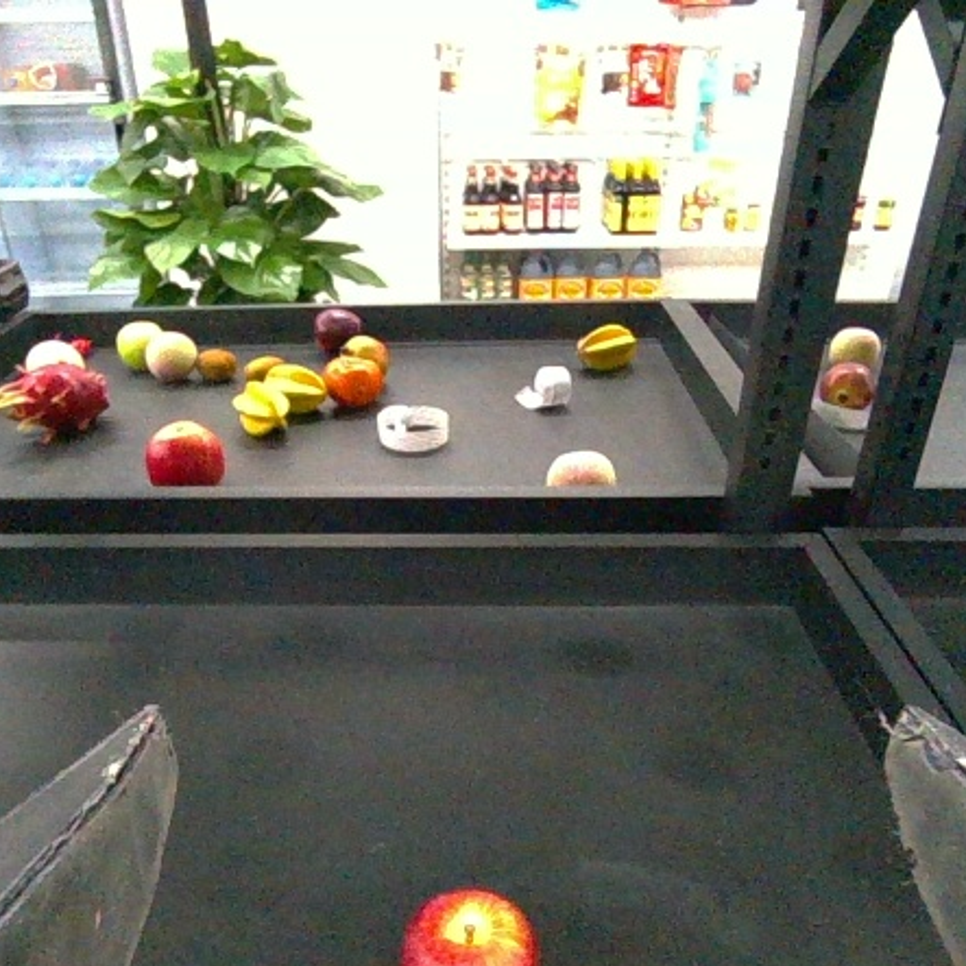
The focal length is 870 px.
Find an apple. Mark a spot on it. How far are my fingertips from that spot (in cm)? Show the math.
Where the fingertips would meet: at (508, 728), depth ~ 10.0 cm
Apple: at (469, 962), depth ~ 46.0 cm
Forward = object depth - fingertip depth = 46.0 - 10.0 = 36.0 cm
Right of the fingertips ~ 0.8 cm
Down from the fingertips ~ 20.6 cm
Total distance = sqrt(forward**2 + right**2 + down**2) = sqrt(36.0**2 + 0.8**2 + 20.6**2) = 41.5 cm
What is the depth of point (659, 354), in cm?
145.7
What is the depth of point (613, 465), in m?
1.102
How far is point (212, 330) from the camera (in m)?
1.557
